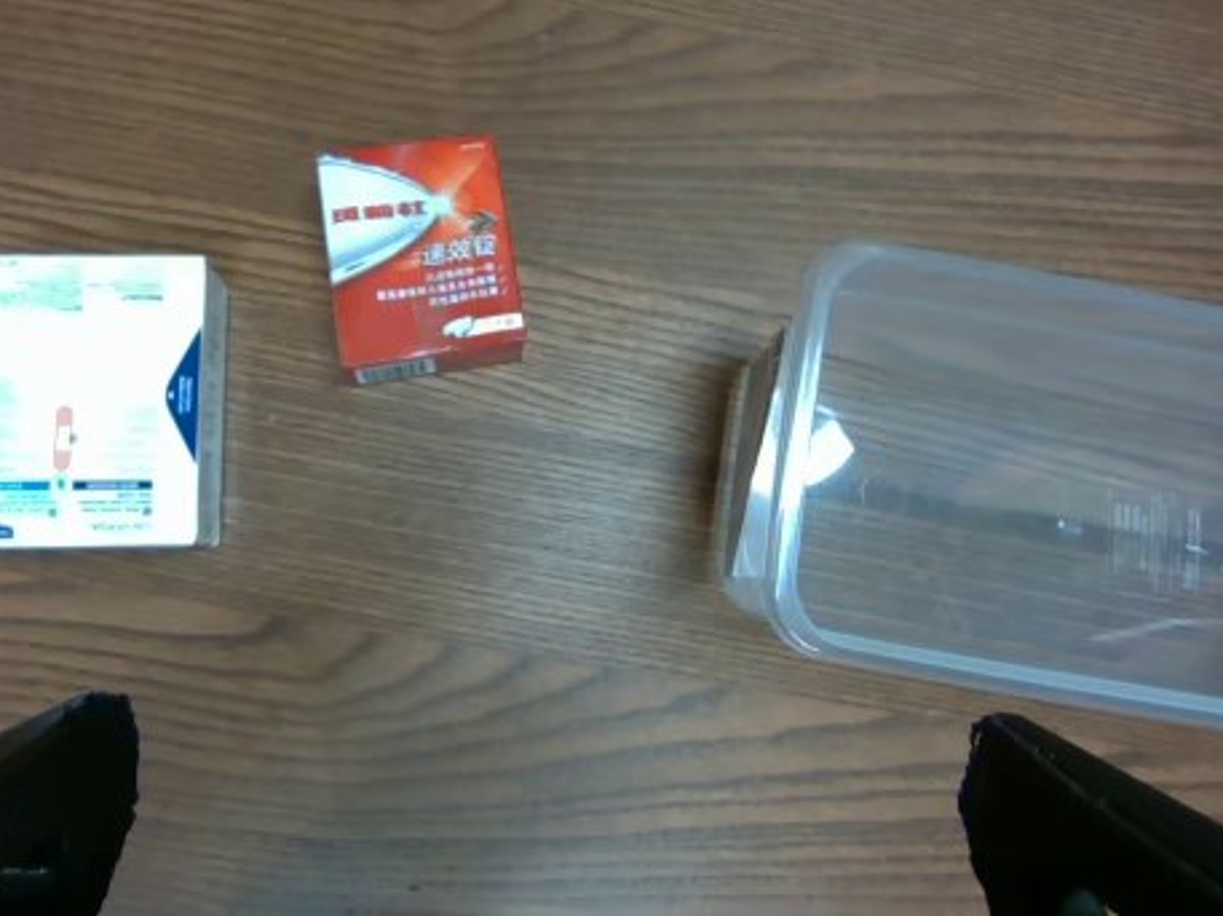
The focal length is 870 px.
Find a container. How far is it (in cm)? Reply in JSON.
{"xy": [1034, 445], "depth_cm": 37.6}
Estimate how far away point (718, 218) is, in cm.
37.9
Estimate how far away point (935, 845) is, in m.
0.347
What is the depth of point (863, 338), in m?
0.369
